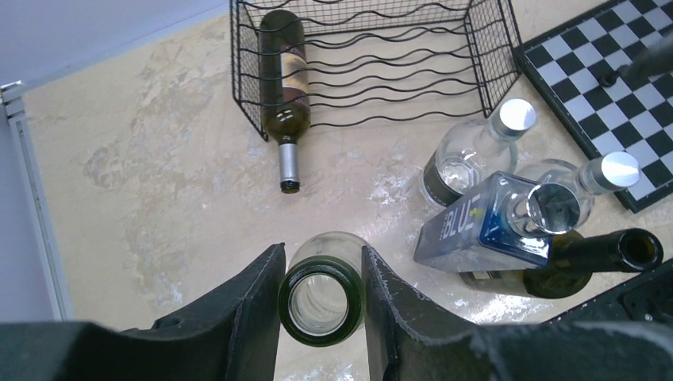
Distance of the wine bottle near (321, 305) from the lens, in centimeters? 11.4 centimeters, roughly.
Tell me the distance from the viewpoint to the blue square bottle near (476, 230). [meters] About 0.255 meters.
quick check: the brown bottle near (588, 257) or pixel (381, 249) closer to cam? The brown bottle near (588, 257) is nearer.
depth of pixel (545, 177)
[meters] Approximately 0.372 meters.
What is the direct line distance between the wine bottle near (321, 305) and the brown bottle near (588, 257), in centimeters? Around 23.5 centimeters, point to point.
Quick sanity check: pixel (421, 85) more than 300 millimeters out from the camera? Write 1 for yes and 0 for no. 1
